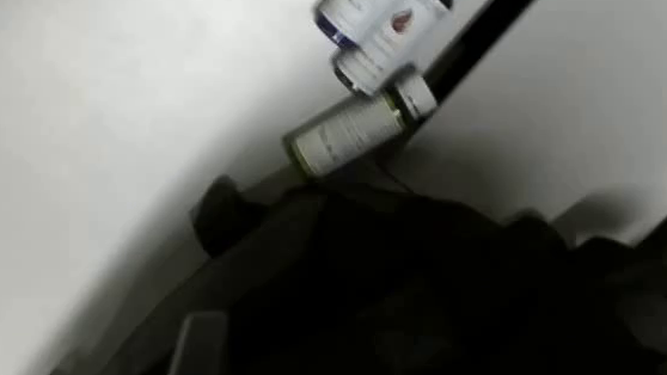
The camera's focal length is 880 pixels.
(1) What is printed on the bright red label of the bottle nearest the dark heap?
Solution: That bottle's label is whitish rather than bright red, and its print is too blurry to read.
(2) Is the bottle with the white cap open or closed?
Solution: It is closed, with its cap on.
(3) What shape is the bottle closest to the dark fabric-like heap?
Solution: It is cylindrical, with a narrower round cap at one end.
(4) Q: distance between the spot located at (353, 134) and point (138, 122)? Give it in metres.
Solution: It's about 0.111m.
